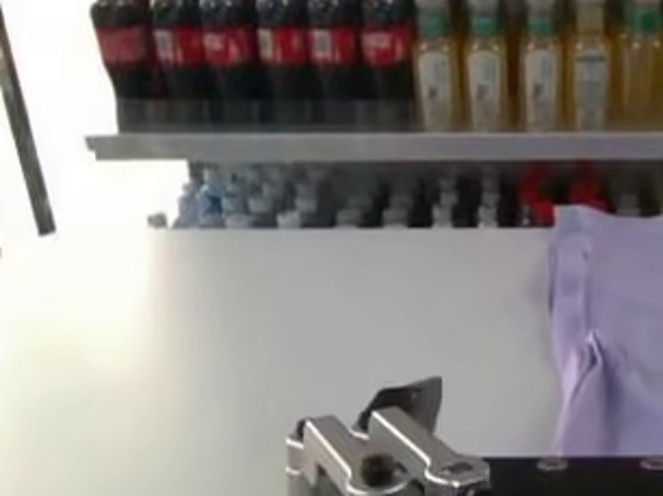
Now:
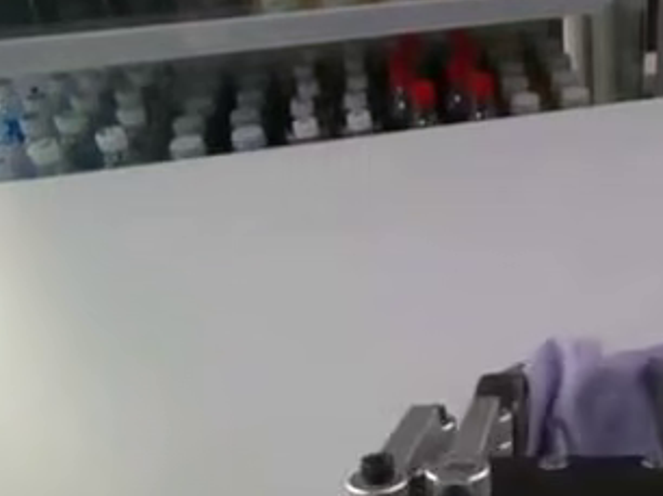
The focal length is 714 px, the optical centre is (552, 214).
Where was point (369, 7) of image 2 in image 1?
[510, 135]
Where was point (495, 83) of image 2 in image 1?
[610, 210]
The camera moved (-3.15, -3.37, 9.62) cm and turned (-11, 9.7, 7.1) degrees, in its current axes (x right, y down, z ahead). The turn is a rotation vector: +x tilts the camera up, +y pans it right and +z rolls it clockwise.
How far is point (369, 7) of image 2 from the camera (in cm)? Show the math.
In image 1: (510, 135)
Lens distortion: small
With the camera's turn undone = (510, 135) rotated by (11, -9.7, -7.1) degrees = (363, 2)
Shift in x = 363 − 369 = -6 px, too small to triangulate
Depth by eye ≈ 83.4 cm
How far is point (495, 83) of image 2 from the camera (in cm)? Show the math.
In image 1: (610, 210)
Lens distortion: small
With the camera's turn undone = (610, 210) rotated by (11, -9.7, -7.1) degrees = (479, 71)
Shift in x = 479 − 495 = -16 px
Pixels from centre = 479 − 552 = -73 px
Depth = (focal length × move right − pixels from centre × move ahead) / shift = (714 × (-3.15) − (-73) × 9.62) / (-16) = (-2249.1 − (-702.26)) / (-16) = -1546.84 / (-16) = 96.7 cm
